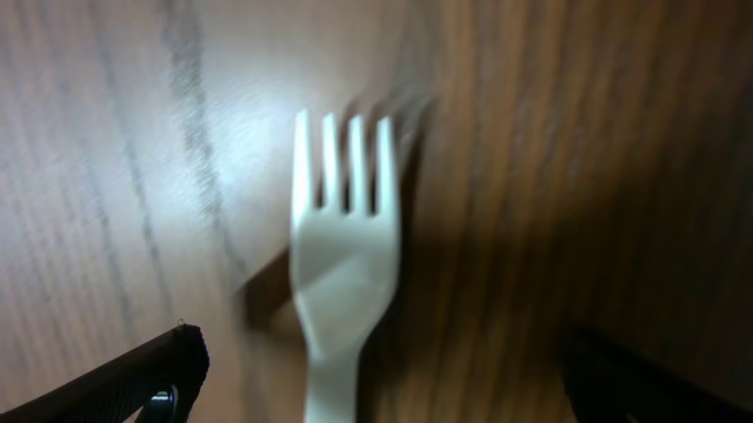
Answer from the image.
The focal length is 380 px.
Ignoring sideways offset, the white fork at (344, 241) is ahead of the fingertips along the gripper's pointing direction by 0.010 m.
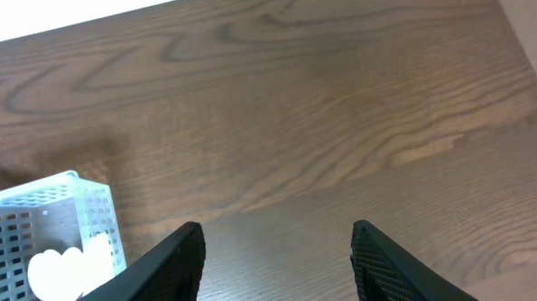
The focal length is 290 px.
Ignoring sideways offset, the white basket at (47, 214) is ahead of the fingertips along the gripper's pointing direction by 0.244 m.
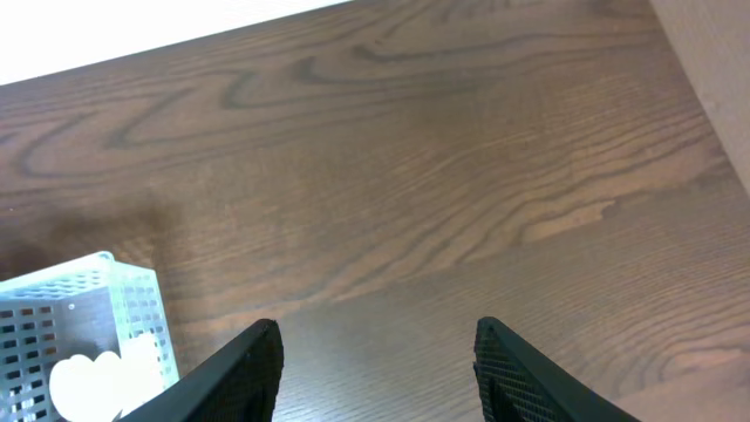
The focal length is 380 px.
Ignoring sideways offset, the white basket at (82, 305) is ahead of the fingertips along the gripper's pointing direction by 0.246 m.
